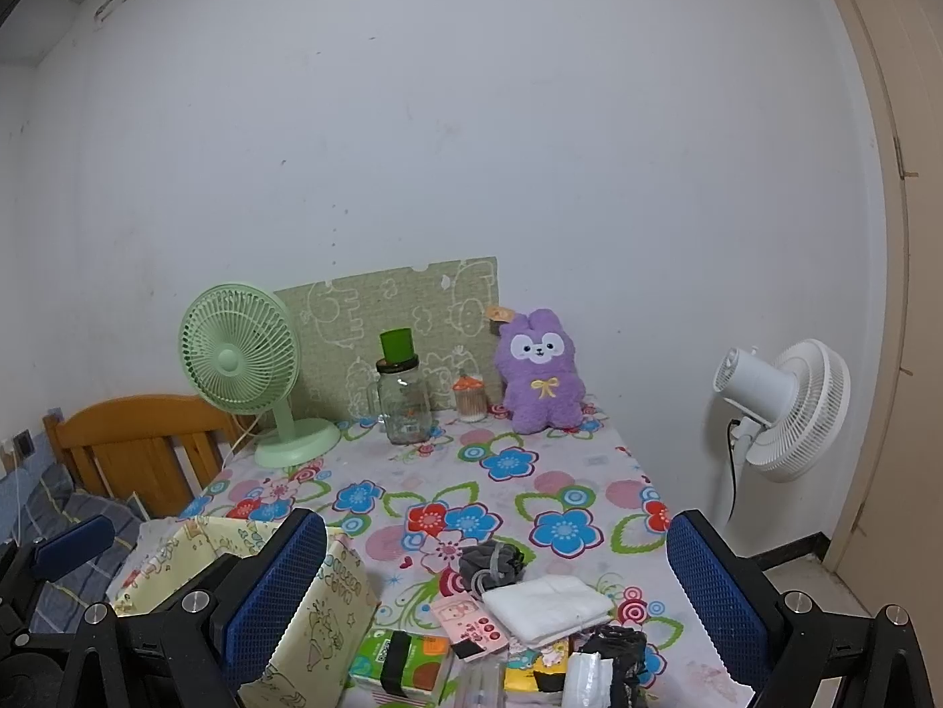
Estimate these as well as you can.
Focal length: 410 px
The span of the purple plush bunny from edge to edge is 119 millimeters.
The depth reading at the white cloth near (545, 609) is 287 millimeters.
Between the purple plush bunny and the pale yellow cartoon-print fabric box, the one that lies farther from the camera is the purple plush bunny.
